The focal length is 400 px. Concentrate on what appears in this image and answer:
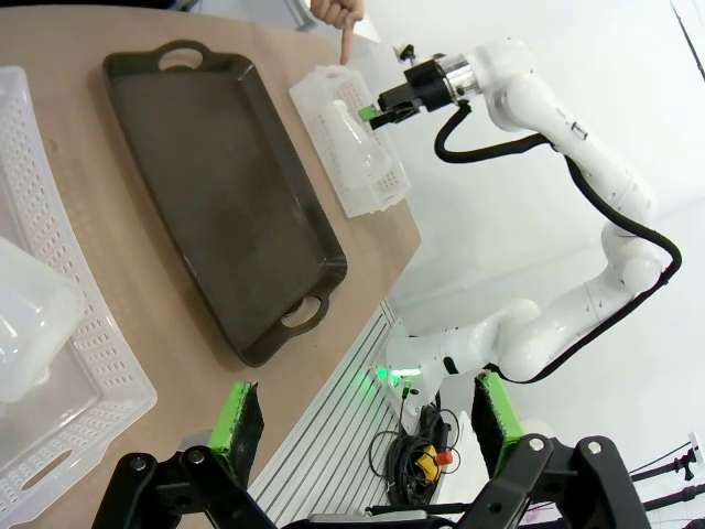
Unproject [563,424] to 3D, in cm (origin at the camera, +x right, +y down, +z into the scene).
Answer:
(98.6, 72.4, 159.0)

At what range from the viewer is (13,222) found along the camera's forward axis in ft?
0.81

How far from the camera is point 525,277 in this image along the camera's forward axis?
1.66m

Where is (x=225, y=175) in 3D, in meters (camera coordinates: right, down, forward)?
(-0.166, -0.123, 0.496)

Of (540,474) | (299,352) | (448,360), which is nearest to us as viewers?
(540,474)

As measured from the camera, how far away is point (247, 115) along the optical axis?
0.57 meters

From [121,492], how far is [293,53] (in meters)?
0.85

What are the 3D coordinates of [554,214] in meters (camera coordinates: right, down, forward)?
(0.845, -0.231, 1.515)

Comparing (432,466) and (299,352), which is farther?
(432,466)

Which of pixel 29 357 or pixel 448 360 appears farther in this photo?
pixel 448 360

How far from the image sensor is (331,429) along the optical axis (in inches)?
30.18

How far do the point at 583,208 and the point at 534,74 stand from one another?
1062 mm

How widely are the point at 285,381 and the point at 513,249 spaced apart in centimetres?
140.8

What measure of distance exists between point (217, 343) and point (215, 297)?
0.05 metres

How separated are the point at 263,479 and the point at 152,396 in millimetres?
406

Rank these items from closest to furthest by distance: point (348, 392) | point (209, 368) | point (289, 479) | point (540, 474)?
point (540, 474) → point (209, 368) → point (289, 479) → point (348, 392)

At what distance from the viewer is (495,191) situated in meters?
1.57

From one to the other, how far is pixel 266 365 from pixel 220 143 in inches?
11.65

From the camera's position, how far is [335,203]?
728 mm

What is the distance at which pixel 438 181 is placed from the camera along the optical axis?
164.7 centimetres

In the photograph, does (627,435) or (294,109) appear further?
(627,435)

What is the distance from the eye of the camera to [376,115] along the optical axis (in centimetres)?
68.0

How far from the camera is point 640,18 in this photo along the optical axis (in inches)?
39.94
